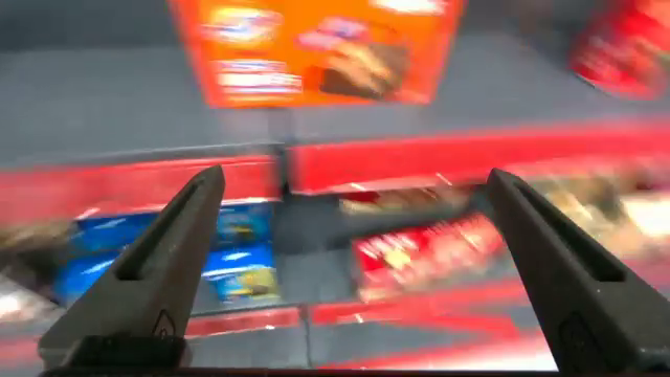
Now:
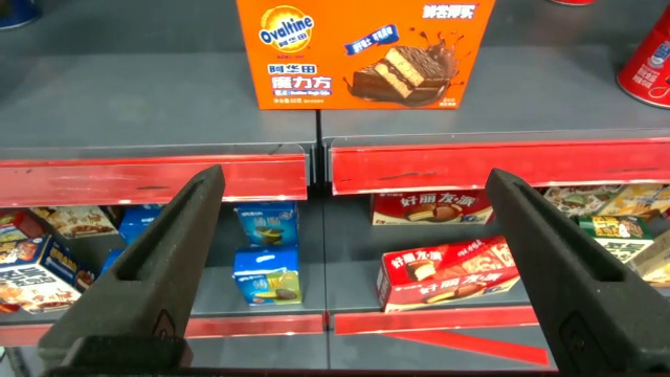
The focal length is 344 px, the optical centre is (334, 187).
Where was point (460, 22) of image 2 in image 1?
[427, 15]
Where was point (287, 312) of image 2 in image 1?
[263, 307]
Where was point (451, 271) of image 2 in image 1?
[424, 256]
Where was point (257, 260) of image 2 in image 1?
[229, 258]
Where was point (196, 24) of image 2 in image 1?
[144, 14]
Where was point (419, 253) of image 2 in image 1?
[393, 241]
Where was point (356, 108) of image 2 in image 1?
[320, 104]
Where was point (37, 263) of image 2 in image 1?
out of view
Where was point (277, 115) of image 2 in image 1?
[235, 114]
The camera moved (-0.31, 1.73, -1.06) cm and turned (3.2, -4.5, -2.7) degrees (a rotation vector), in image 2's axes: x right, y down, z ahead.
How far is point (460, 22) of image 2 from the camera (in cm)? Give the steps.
Match in image 1: (427, 15)
Lens distortion: small
With the camera's turn undone = (427, 15) rotated by (-3.2, 4.5, 2.7) degrees = (461, 40)
Parallax in y = 40 - 22 = 18 px
Pixels from centre = 40 - 187 = -147 px
Depth = (focal length · move down - pixels from centre · move ahead) / parallax = (344 · 1.73 - (-147) · (-1.06)) / 18 = (595.12 - 155.82) / 18 = 439.3 / 18 = 24.4 cm
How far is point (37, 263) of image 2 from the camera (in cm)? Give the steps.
Match in image 1: out of view, so can't triangulate
Estimated depth ≈ 49.0 cm
